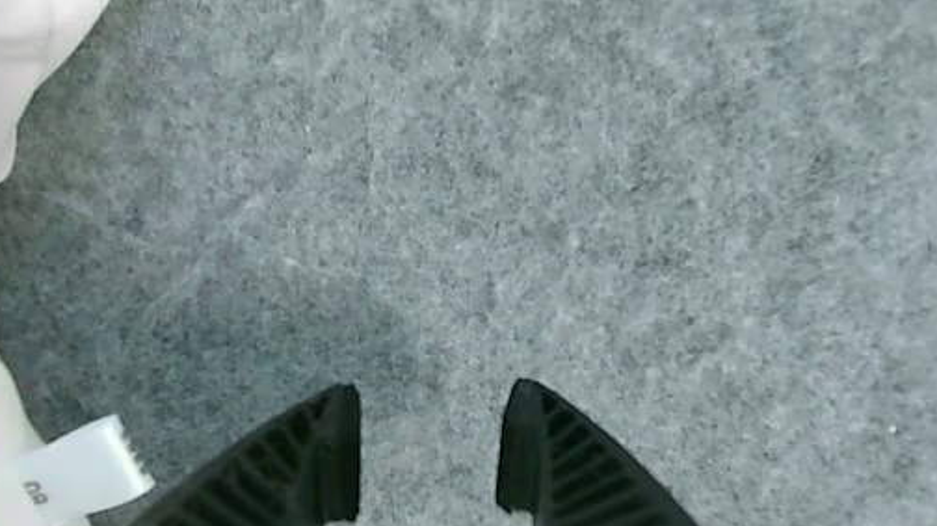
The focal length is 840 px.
**From this vantage point, how far off is the small white label?**
13 cm

